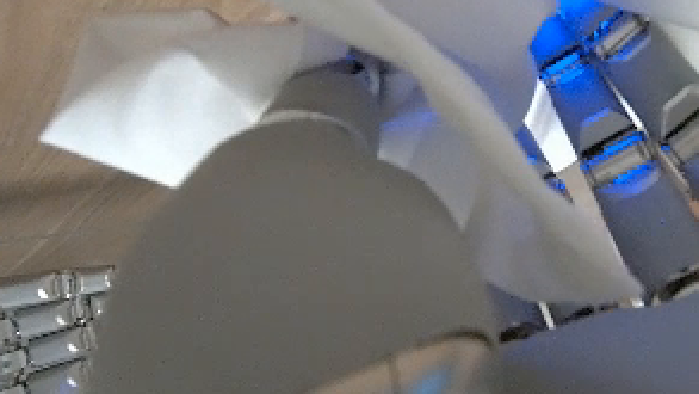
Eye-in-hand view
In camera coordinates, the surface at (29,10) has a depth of ten inches.
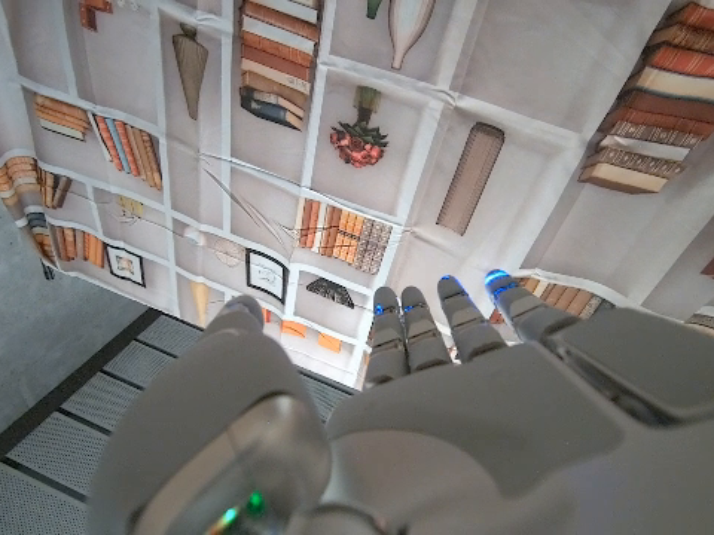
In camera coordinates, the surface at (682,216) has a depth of twenty inches.
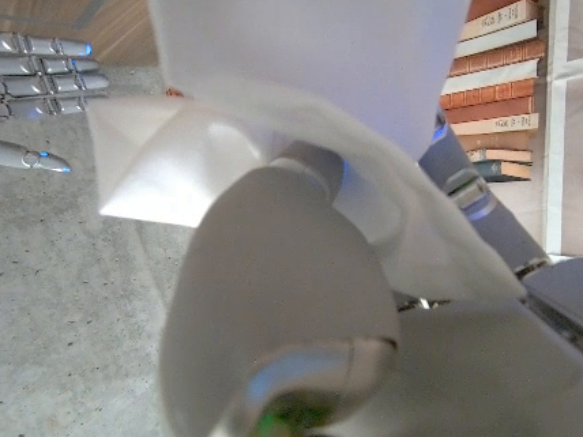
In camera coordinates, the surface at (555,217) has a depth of thirteen inches.
